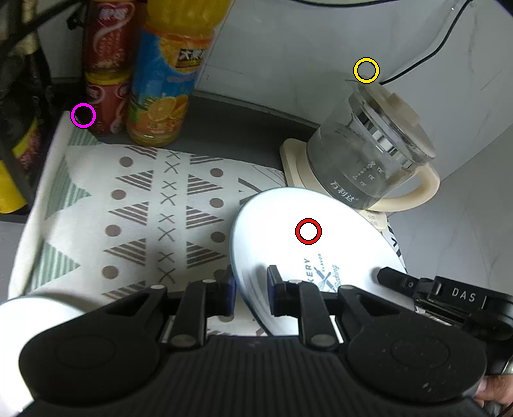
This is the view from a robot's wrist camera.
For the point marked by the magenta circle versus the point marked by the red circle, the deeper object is the point marked by the magenta circle.
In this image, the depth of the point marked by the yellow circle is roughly 32.5 cm.
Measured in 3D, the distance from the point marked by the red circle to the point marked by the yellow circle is 32.8 cm.
